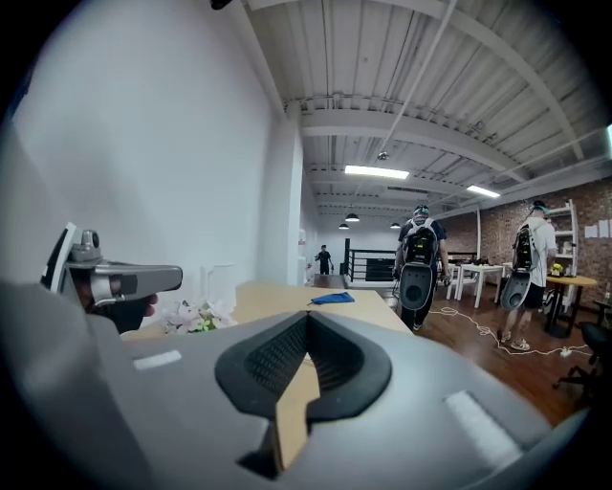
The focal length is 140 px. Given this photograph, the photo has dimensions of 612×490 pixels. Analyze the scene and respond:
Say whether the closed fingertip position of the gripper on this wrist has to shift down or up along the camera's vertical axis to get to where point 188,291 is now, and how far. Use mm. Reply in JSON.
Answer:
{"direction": "down", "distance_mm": 185}

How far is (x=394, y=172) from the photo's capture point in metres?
2.189

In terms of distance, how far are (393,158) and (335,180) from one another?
4.872 feet

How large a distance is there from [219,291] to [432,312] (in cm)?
278.4

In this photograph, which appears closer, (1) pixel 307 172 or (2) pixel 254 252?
(2) pixel 254 252

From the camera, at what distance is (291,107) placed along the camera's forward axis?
56.71 inches

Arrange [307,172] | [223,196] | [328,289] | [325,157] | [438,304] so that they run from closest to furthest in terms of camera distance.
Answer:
[223,196] → [328,289] → [438,304] → [325,157] → [307,172]

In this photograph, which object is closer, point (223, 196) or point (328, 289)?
point (223, 196)

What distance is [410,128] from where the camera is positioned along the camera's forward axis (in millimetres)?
1433

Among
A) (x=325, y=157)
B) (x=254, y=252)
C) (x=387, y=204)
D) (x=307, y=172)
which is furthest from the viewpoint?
(x=387, y=204)

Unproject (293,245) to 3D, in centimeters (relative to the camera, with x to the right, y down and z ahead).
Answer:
(-21.0, 4.2, 163.2)

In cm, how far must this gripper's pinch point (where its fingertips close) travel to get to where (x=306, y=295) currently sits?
86.4

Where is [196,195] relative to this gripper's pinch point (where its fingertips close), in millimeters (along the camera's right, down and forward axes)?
(-558, -279, 475)

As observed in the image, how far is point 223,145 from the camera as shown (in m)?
0.706

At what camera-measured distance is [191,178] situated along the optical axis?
535 millimetres

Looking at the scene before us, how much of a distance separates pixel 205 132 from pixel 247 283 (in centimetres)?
104.2

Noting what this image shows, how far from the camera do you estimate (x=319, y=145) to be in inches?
97.19

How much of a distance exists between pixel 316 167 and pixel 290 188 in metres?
2.349

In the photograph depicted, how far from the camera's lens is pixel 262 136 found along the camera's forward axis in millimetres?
1176

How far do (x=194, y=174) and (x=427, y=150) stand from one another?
344.9 cm

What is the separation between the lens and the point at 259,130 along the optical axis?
3.616ft

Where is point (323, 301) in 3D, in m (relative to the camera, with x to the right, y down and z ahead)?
(0.069, 0.340, 0.778)

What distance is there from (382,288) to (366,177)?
9.195 ft

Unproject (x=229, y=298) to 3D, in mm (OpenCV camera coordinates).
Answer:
(-385, 266, 603)

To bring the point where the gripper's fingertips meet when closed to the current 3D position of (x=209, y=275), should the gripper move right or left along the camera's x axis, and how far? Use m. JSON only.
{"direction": "left", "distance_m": 0.430}

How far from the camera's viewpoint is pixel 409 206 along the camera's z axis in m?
4.138
